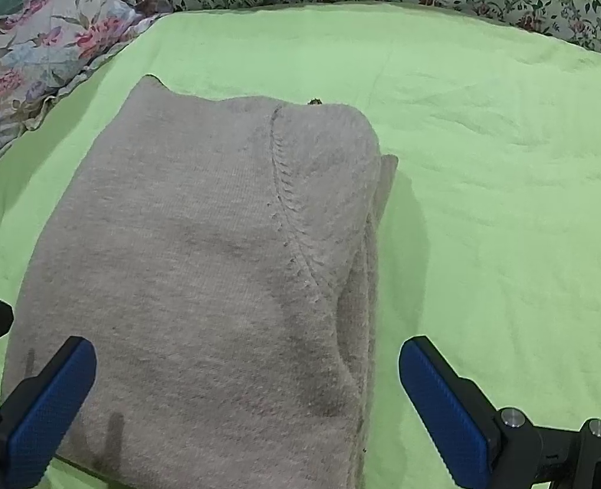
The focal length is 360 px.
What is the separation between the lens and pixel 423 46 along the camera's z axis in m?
0.339

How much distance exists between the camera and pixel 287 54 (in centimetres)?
36.6

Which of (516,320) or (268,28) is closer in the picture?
(516,320)

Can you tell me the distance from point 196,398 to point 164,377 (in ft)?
0.059

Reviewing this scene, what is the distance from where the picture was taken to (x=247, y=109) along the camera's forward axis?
0.851ft

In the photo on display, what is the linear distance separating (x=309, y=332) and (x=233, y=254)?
0.195ft

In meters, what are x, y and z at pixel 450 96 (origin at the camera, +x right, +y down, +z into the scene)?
(0.146, -0.136, 0.301)

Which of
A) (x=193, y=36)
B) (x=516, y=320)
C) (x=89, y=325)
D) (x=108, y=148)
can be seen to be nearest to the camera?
(x=89, y=325)

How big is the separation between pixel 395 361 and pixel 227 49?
39.0 centimetres

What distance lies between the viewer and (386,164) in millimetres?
260

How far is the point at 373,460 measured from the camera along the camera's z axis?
16.5cm

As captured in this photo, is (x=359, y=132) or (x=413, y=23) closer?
(x=359, y=132)

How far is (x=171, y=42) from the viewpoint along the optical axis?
42.8 cm

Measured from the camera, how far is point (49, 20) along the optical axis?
38.8 cm

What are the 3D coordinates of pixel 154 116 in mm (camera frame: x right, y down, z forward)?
(-113, -102, 256)

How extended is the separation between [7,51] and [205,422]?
59.4cm

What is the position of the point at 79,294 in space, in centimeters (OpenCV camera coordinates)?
(-12.0, 2.9, 17.1)

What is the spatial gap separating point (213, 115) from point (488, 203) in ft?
0.729

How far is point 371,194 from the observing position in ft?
0.637

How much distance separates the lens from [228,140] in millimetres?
242

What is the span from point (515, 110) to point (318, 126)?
20.9 centimetres

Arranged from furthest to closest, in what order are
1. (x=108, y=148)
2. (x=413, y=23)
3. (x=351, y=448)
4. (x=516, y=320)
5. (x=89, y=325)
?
(x=413, y=23) > (x=108, y=148) > (x=516, y=320) > (x=89, y=325) > (x=351, y=448)

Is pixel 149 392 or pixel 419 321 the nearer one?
pixel 149 392
